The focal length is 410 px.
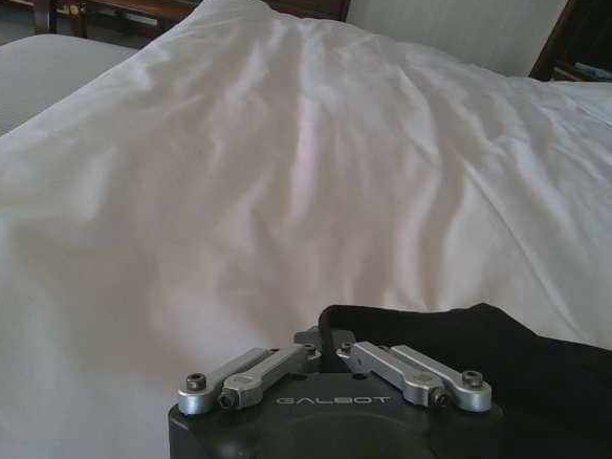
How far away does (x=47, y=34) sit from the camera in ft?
4.031

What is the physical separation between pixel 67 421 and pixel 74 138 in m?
0.244

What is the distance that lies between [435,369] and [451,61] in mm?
1265

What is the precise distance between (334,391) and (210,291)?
0.144 meters

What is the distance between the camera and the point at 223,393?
13.2 cm

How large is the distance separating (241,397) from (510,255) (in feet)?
1.065

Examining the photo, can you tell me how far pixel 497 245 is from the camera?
387 mm

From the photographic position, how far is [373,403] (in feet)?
0.425

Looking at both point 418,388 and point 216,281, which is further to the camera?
point 216,281

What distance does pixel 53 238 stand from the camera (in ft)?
0.790

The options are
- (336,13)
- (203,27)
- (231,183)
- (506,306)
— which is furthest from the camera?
(336,13)

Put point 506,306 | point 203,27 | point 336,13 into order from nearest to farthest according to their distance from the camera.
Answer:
point 506,306 < point 203,27 < point 336,13

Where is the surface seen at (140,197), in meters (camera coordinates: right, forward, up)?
(-0.124, 0.309, 0.024)

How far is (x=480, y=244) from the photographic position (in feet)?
1.264

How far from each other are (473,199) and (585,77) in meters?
1.942

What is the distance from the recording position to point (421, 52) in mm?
1187

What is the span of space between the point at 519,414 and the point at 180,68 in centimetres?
55.0

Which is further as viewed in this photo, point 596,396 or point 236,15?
point 236,15

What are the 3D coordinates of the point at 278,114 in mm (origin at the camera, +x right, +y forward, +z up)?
(-36, 534, 146)

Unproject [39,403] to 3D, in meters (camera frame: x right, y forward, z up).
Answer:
(-0.113, 0.169, -0.074)

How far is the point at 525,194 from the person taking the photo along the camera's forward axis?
504mm

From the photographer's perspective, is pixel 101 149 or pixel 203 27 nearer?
pixel 101 149

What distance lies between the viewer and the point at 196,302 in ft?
0.832
